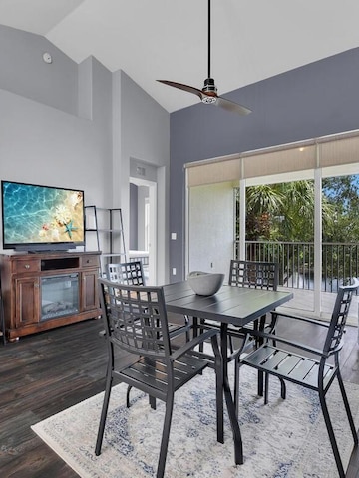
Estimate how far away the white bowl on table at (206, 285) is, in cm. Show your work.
Opposite edges: (187, 280), (224, 280)
True span ≈ 26.2 cm
Span in the image = 224 − 187 = 37 px
Focal length ≈ 310 px
Depth = focal length × true span / span in the image = 310 × 26.2 / 37 = 219.5 cm
